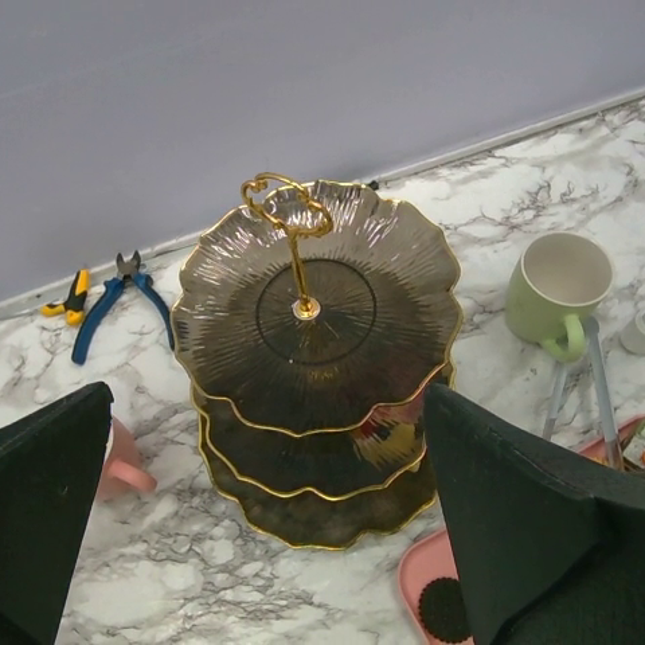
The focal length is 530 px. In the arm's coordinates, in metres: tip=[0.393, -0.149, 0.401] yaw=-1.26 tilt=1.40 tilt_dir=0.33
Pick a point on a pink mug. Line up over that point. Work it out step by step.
Pink mug: pixel (121, 476)
Going straight down, the gripper lands at: (320, 558)
Offset right in the image: about -0.163 m
Offset up in the image: about 0.056 m
Image right, in the arm's axes = (cos(yaw), sin(yaw)) = (cos(-1.26), sin(-1.26)) = (0.306, -0.952)
Image up, in the arm's axes = (-sin(yaw), cos(yaw)) = (0.952, 0.306)
Move = offset right * image right + offset up * image up = -0.163 * (0.306, -0.952) + 0.056 * (0.952, 0.306) = (0.003, 0.172) m
Goal = tip + move = (0.393, -0.149) + (0.003, 0.172) = (0.396, 0.023) m
Distance to move = sqrt(0.003^2 + 0.172^2) = 0.172 m
Already lined up (within 0.02 m)? 0.172 >= 0.02, so no
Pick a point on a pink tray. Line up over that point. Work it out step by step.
Pink tray: pixel (429, 561)
Going straight down, the gripper lands at: (320, 558)
Offset right in the image: about 0.097 m
Offset up in the image: about -0.004 m
Image right, in the arm's axes = (cos(yaw), sin(yaw)) = (cos(-1.26), sin(-1.26)) = (0.306, -0.952)
Image up, in the arm's axes = (-sin(yaw), cos(yaw)) = (0.952, 0.306)
Move = offset right * image right + offset up * image up = 0.097 * (0.306, -0.952) + (-0.004) * (0.952, 0.306) = (0.026, -0.094) m
Goal = tip + move = (0.393, -0.149) + (0.026, -0.094) = (0.419, -0.243) m
Distance to move = sqrt(0.026^2 + (-0.094)^2) = 0.098 m
Already lined up (within 0.02 m)? 0.098 >= 0.02, so no
